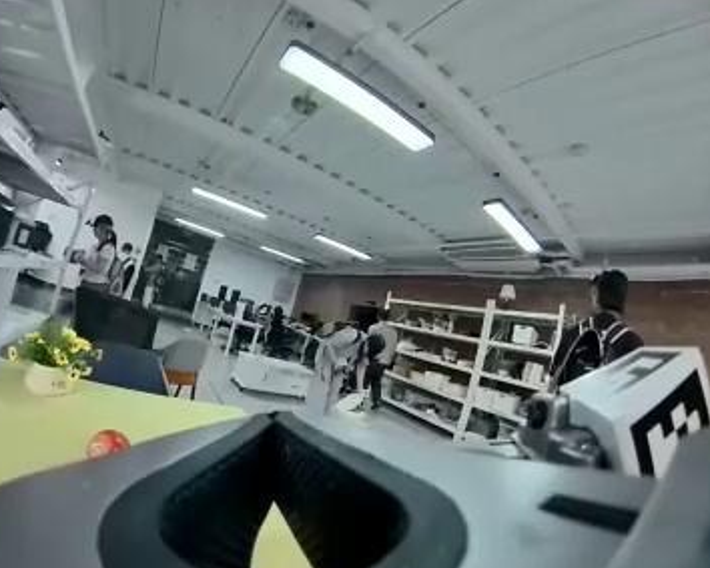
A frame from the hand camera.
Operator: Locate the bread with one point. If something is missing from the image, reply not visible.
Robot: not visible
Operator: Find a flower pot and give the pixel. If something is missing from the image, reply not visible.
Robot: column 51, row 352
